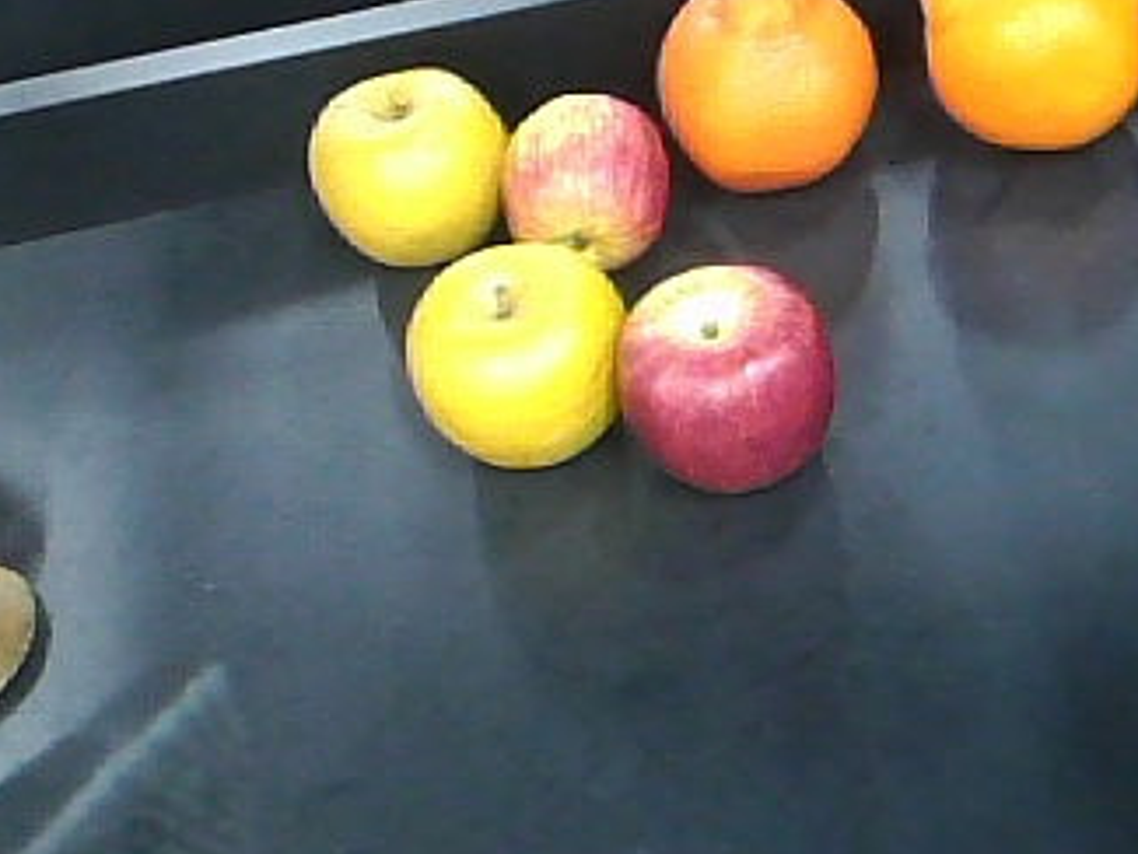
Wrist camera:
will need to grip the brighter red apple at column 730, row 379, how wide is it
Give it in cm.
Just about 7.4cm.
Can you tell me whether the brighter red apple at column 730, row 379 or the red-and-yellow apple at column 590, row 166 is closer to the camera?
The brighter red apple sits closer.
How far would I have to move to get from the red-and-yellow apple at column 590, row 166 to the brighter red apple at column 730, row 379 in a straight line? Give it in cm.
I get 13.7cm.
